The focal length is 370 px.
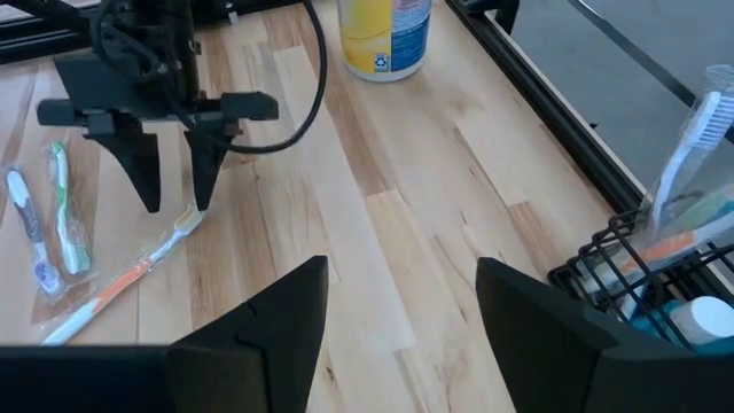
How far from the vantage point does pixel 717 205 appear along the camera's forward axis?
0.19 m

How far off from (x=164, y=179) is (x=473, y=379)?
35.4 cm

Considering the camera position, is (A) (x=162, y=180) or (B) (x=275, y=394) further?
(A) (x=162, y=180)

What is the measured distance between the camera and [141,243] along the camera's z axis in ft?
1.16

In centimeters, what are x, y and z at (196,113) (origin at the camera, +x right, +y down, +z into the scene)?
(-13.5, -7.5, 29.4)

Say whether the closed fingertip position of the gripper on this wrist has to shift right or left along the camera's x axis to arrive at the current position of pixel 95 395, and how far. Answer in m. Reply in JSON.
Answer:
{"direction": "left", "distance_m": 0.037}

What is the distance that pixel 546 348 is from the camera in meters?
0.07

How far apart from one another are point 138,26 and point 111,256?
0.21 metres

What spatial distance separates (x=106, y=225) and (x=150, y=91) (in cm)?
17.4

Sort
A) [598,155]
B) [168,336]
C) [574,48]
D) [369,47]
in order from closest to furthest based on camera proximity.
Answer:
[168,336] → [598,155] → [369,47] → [574,48]

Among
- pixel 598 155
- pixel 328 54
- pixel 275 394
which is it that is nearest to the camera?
pixel 275 394

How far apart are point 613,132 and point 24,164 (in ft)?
5.90

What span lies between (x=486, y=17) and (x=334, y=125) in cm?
26.6

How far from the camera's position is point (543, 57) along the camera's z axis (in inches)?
69.89

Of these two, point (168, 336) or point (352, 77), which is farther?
point (352, 77)

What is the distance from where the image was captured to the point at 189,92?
295mm

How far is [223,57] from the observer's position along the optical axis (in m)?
0.50

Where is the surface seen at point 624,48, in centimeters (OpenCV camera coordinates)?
(125.1, -77.1, 179.2)

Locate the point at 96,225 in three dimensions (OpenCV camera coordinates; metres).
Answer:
(-0.267, 0.018, 0.365)

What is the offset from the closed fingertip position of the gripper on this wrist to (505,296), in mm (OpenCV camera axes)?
(21, 2, -24)

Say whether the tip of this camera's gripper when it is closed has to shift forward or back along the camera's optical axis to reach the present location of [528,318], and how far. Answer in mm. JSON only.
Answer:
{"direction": "back", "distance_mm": 33}

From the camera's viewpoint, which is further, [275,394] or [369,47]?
[369,47]

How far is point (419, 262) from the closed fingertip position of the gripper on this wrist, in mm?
231

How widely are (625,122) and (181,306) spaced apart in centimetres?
179.7

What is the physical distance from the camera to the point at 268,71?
479mm

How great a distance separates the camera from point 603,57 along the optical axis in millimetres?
1761

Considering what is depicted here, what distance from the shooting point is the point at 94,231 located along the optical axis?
0.36 m
